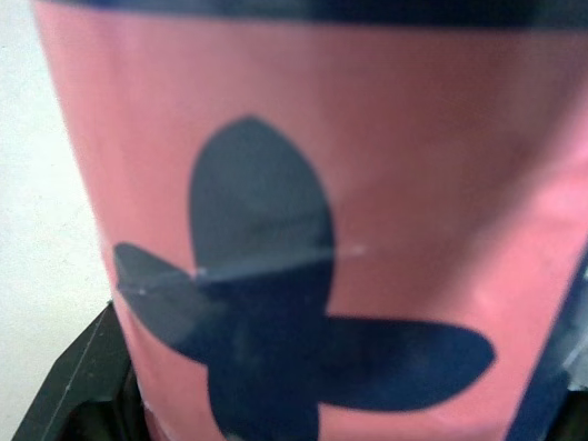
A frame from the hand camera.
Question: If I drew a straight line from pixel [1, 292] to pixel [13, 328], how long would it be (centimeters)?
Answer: ~1.1 centimeters.

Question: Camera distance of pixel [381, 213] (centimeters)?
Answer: ~5.1 centimeters.

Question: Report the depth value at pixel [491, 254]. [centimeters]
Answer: ~5.5 centimeters.

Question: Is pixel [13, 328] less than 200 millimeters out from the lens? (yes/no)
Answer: Yes.

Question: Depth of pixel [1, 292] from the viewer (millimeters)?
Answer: ~118 millimeters.

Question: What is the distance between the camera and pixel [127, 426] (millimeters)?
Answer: ~64 millimeters.

